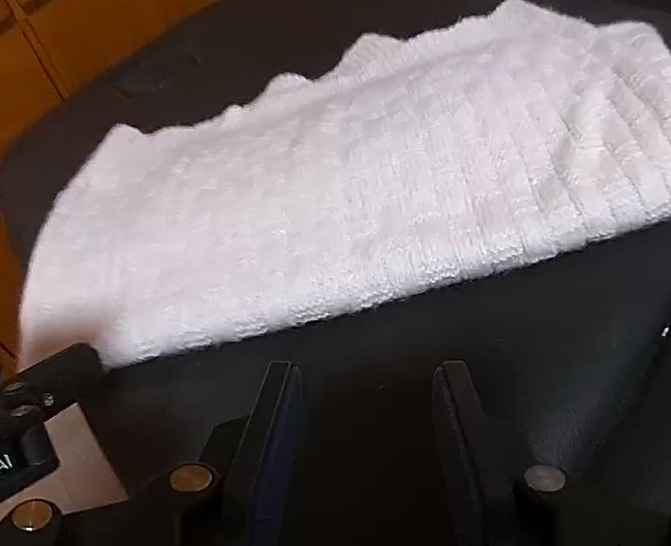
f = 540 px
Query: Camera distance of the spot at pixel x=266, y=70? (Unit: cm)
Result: 52.4 centimetres
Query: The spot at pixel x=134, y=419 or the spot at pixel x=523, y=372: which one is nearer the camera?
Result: the spot at pixel x=523, y=372
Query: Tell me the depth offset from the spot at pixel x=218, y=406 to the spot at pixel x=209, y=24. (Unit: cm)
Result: 50.9 centimetres
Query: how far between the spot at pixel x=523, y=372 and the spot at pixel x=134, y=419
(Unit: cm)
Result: 18.2 centimetres
